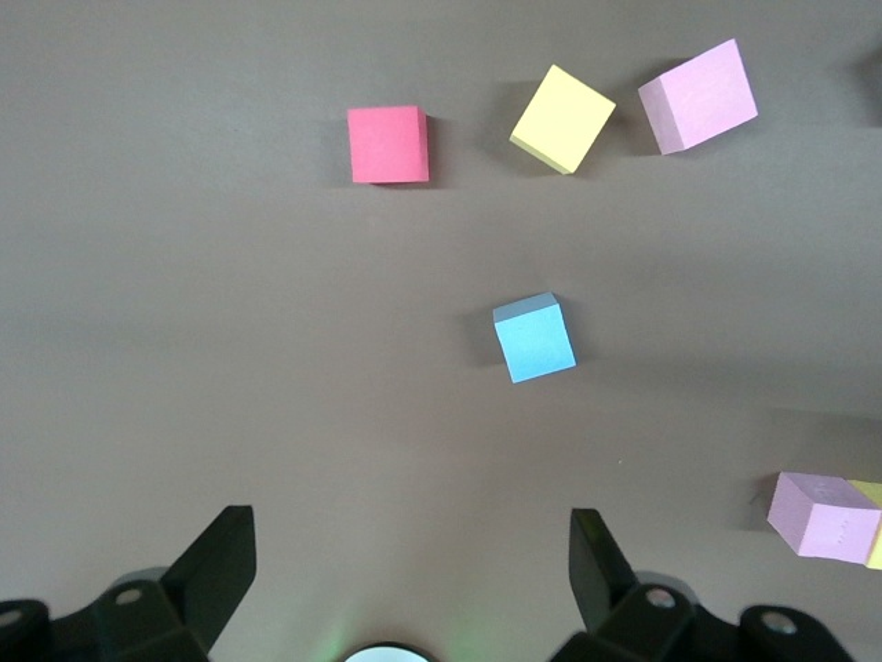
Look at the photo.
The way the pink block at (703,97) must go, vertically in the frame, to land at the blue block at (531,330) is down.
Taking the pink block at (703,97) as reference, the blue block at (531,330) appears on the left side in the photo.
Sliding the small pink foam cube at (819,513) over to the yellow block at (565,116) would move it in the image in this vertical direction: up.
To reach the blue block at (531,330), the small pink foam cube at (819,513) would have to move horizontally in the image, toward the left.
